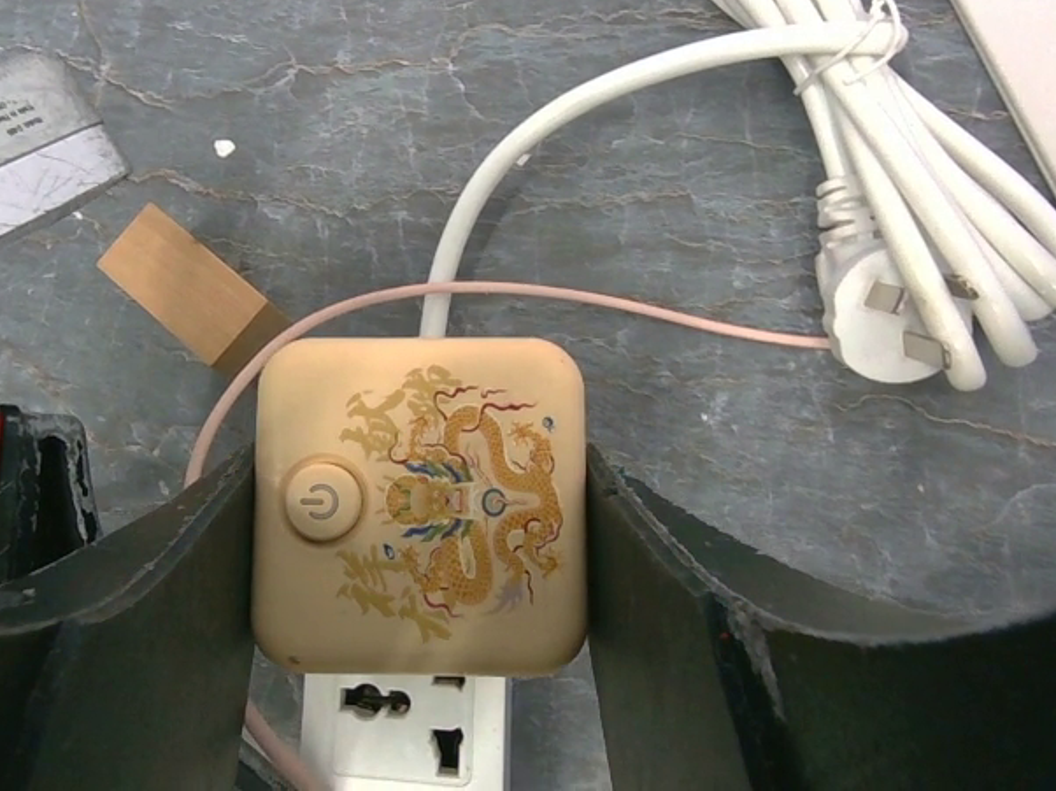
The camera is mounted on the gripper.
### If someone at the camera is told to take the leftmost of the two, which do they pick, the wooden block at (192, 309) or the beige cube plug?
the wooden block

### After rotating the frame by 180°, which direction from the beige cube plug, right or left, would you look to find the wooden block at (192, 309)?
right

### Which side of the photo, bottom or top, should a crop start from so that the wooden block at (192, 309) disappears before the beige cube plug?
top

